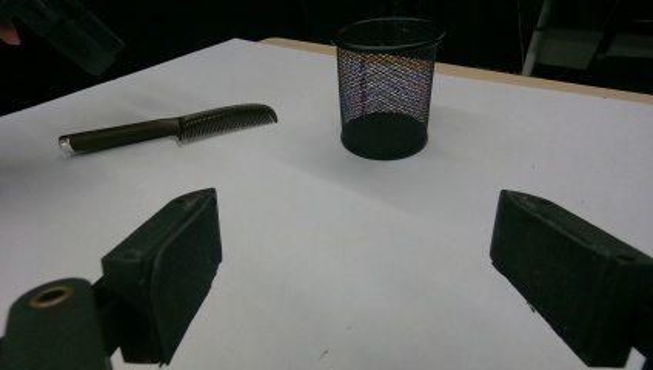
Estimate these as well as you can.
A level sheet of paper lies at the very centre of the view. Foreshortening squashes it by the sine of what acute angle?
approximately 39°
